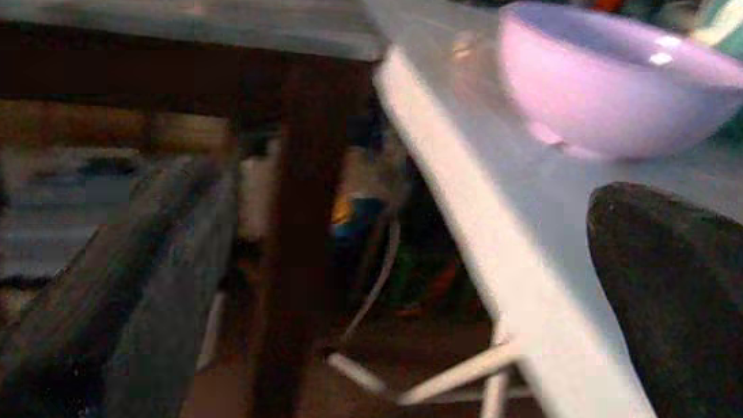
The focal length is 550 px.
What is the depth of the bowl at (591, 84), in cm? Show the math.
True size ≈ 12.3 cm
Edges: (499, 66), (735, 113)
Apparent size = sqrt((735 - 499)^2 + (113 - 66)^2) = 241 px
Distance from the camera = focal length * true size / apparent size = 550 * 12.3 / 241 = 28.1 cm
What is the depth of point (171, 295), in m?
0.071
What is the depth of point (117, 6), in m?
0.387
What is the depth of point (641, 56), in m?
0.357
